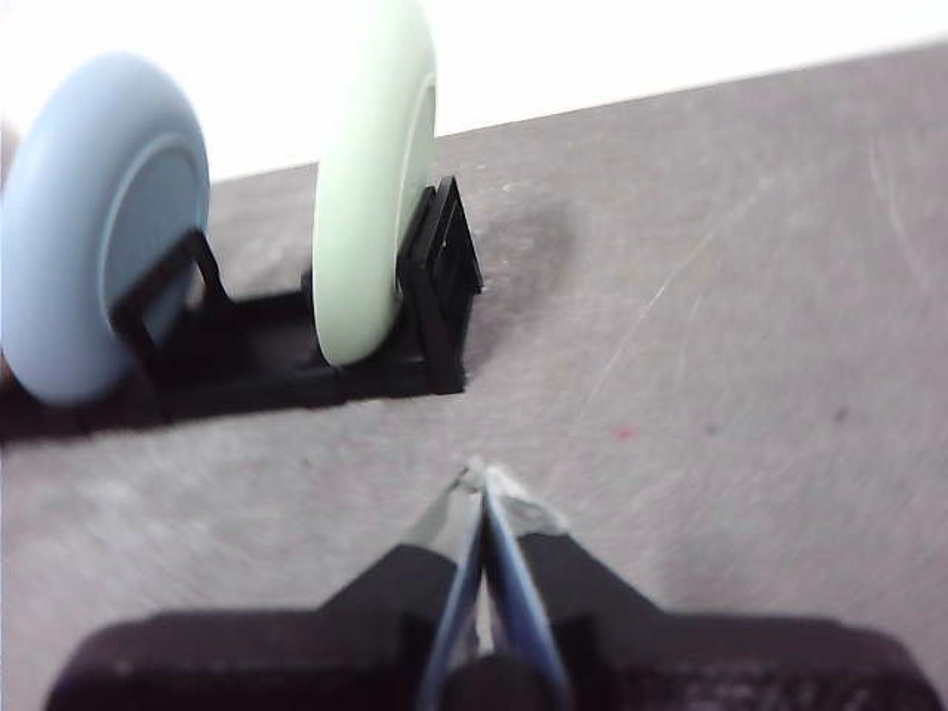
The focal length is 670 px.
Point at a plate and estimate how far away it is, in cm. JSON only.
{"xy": [107, 185], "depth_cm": 31.9}
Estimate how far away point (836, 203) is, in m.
0.42
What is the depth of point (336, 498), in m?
0.31
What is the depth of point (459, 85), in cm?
71.9
